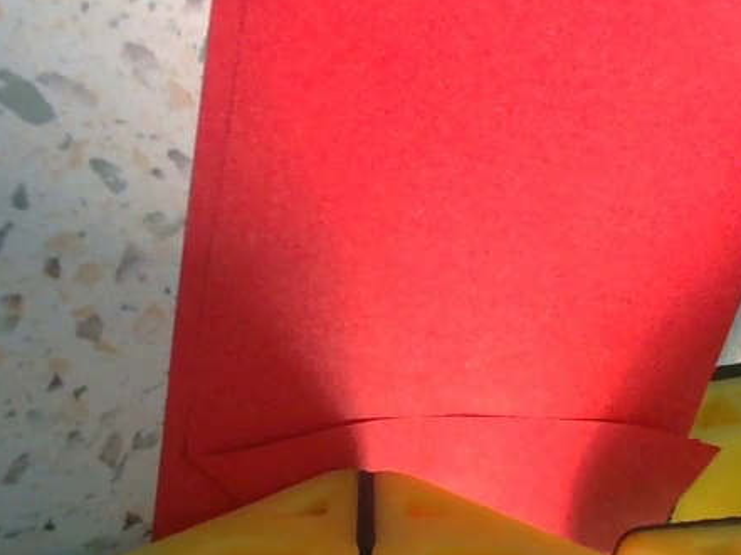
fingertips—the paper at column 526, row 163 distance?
53 millimeters
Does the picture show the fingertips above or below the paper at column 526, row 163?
below
